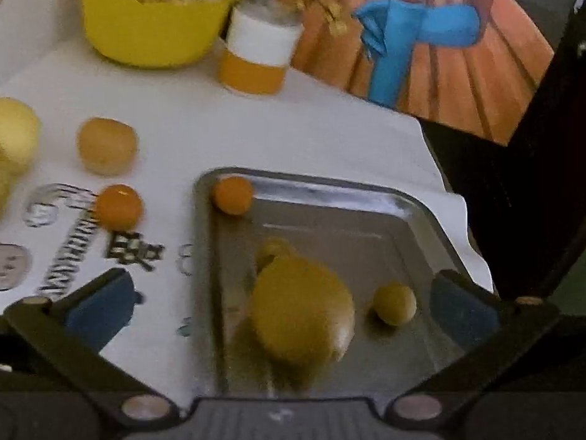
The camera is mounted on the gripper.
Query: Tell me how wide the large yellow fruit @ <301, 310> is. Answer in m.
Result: 0.059 m
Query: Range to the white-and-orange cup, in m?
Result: 0.506 m
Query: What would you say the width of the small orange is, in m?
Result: 0.031 m
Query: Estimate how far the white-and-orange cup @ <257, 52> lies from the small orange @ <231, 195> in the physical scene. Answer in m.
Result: 0.224 m
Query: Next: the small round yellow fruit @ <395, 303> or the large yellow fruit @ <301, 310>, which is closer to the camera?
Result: the large yellow fruit
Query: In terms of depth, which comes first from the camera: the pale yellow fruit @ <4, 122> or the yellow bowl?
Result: the pale yellow fruit
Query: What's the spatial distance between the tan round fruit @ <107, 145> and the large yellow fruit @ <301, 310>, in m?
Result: 0.187 m
